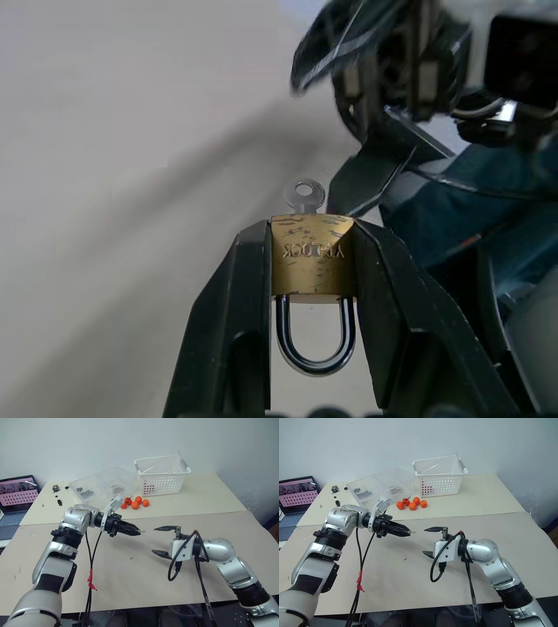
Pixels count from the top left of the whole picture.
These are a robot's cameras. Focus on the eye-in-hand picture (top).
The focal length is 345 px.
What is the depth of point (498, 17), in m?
0.145
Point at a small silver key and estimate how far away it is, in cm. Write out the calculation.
Position in the image: (305, 195)
Edges: (285, 196), (325, 196)
Size in the image = 325 - 285 = 40 px
True size ≈ 1.3 cm
Depth = focal length × true size / size in the image = 345 × 1.3 / 40 = 11.2 cm
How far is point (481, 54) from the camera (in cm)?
15.8
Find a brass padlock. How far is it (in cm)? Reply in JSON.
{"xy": [311, 259], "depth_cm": 8.9}
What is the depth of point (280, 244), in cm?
9.3
